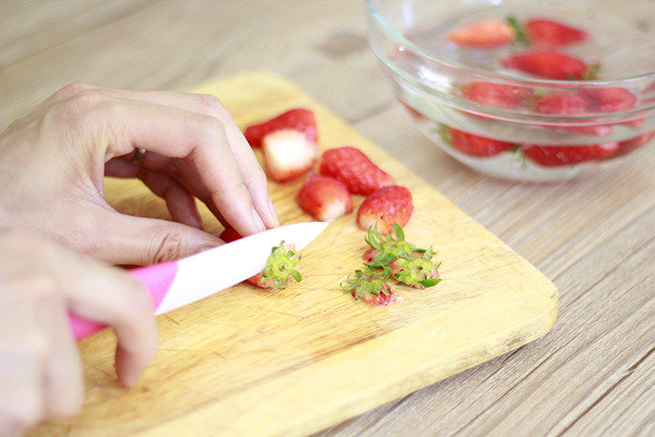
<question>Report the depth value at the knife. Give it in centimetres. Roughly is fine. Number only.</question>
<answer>49</answer>
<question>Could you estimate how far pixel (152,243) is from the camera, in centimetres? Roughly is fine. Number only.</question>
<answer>50</answer>
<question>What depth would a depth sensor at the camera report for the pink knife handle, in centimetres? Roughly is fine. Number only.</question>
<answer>46</answer>
